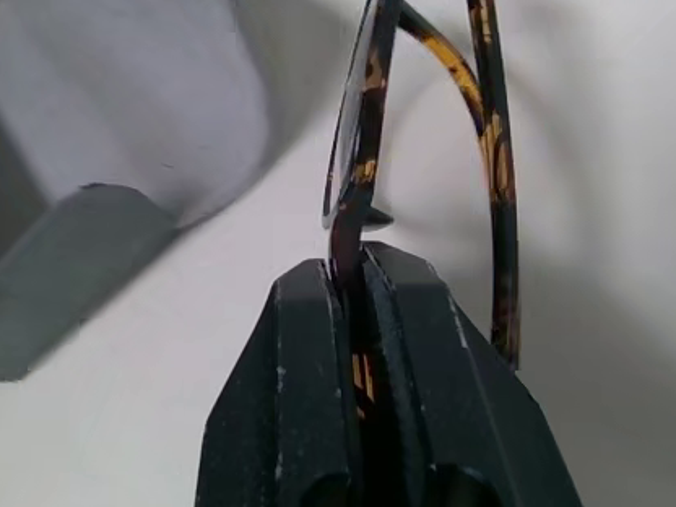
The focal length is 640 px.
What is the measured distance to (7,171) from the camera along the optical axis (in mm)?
188

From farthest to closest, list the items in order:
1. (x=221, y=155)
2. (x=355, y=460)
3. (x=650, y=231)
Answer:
(x=221, y=155) → (x=650, y=231) → (x=355, y=460)

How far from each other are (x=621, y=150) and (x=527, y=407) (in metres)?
0.088

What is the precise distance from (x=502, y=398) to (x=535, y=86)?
100mm

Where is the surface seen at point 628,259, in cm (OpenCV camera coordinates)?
(5.5, 0.1, 12.7)

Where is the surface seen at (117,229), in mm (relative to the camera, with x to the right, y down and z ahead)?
(-51, -5, 144)

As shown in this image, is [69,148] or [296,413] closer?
[296,413]

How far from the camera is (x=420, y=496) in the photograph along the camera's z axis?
6.0 cm

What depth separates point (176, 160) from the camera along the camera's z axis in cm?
16.9

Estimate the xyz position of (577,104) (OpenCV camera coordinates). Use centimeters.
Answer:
(5.2, -3.2, 14.3)

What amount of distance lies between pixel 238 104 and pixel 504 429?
0.426 feet

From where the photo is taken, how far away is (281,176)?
157 millimetres

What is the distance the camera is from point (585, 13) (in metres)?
0.152

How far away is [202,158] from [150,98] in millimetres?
33

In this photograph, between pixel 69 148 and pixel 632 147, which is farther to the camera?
pixel 69 148

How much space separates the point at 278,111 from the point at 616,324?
9.4cm

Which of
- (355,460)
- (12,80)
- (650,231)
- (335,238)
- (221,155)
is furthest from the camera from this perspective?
(12,80)

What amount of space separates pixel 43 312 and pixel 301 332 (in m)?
0.098

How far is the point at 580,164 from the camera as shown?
13.7 cm

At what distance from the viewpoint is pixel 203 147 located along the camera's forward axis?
168mm

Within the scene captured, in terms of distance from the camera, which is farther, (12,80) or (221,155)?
(12,80)

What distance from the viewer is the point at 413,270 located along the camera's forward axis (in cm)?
8.4

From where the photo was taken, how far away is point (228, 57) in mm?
180
